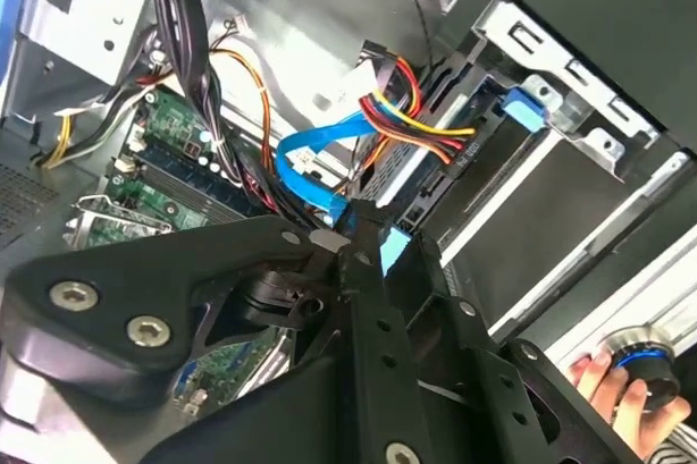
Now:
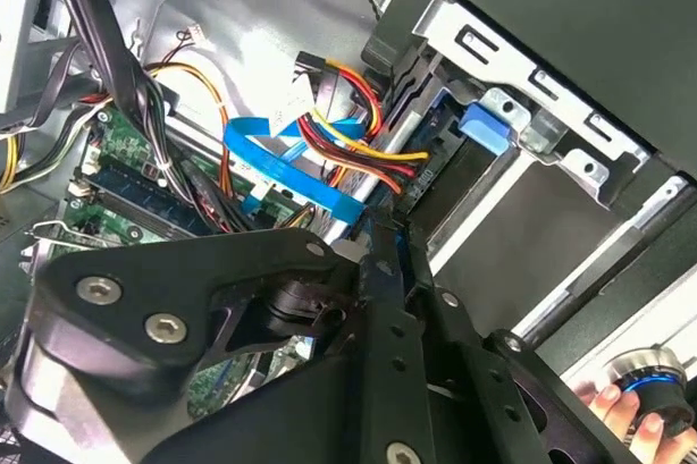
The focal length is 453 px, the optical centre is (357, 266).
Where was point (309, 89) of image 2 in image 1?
[372, 72]
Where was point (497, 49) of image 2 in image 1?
[542, 42]
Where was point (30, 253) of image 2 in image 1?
[74, 225]
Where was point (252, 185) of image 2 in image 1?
[291, 164]
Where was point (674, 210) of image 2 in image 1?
[677, 181]
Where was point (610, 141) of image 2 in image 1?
[628, 121]
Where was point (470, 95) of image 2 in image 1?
[511, 81]
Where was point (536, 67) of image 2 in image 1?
[572, 57]
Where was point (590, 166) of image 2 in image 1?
[609, 143]
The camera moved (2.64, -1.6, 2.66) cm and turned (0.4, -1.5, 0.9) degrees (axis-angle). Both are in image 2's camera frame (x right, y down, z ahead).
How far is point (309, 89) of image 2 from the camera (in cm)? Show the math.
In image 1: (372, 72)
Lens distortion: small
With the camera's turn undone = (372, 72) rotated by (-0.4, 1.5, -0.9) degrees = (381, 75)
Parallax in x = 381 - 309 = 72 px
Pixels from centre = 381 - 357 = 24 px
Depth = (focal length · move right - pixels from centre · move ahead) / parallax = (453 · 2.64 - 24 · 2.66) / 72 = (1195.92 - 63.84) / 72 = 1132.08 / 72 = 15.7 cm
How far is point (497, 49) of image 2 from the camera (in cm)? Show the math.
In image 1: (542, 42)
Lens distortion: small
With the camera's turn undone = (542, 42) rotated by (-0.4, 1.5, -0.9) degrees = (552, 40)
Parallax in x = 552 - 497 = 55 px
Pixels from centre = 552 - 357 = 195 px
Depth = (focal length · move right - pixels from centre · move ahead) / parallax = (453 · 2.64 - 195 · 2.66) / 55 = (1195.92 - 518.7) / 55 = 677.22 / 55 = 12.3 cm
